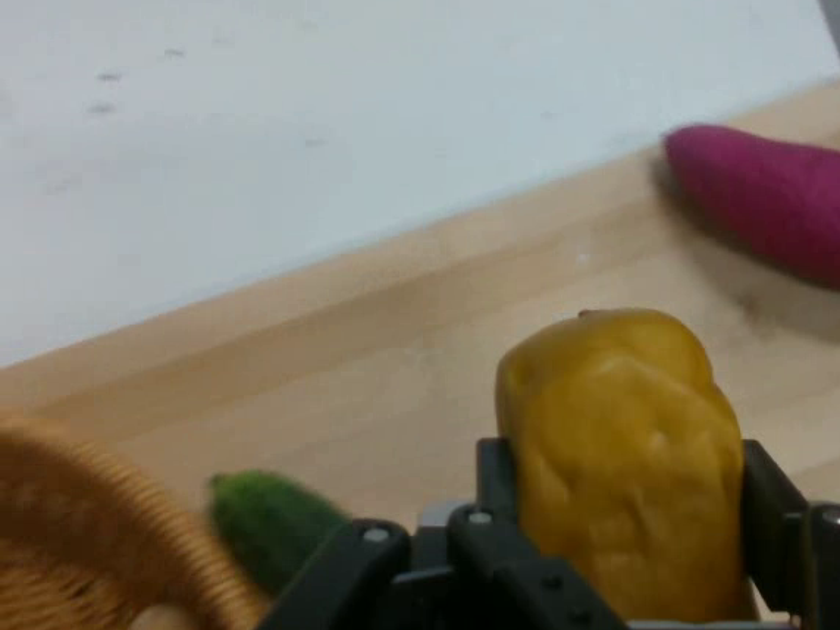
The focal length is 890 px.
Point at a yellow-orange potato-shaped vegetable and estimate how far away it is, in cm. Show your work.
Position in the image: (624, 457)
Edge pixels: (517, 478), (743, 459)
Span in pixels = sqrt((743 - 517)^2 + (478 - 459)^2) = 227 px
Physical span: about 4.1 cm
Depth = focal length * physical span / span in pixels = 890 * 4.1 / 227 = 16.1 cm
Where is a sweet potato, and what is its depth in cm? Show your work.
Position in the image: (808, 212)
Edge pixels: (787, 270), (818, 146)
Span in pixels = sqrt((818 - 787)^2 + (270 - 146)^2) = 128 px
Physical span: about 4.6 cm
Depth = focal length * physical span / span in pixels = 890 * 4.6 / 128 = 32.0 cm
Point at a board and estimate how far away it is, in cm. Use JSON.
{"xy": [382, 354], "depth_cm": 34.6}
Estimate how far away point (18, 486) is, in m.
0.29
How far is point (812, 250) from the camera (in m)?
0.32
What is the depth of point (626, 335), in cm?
17.3
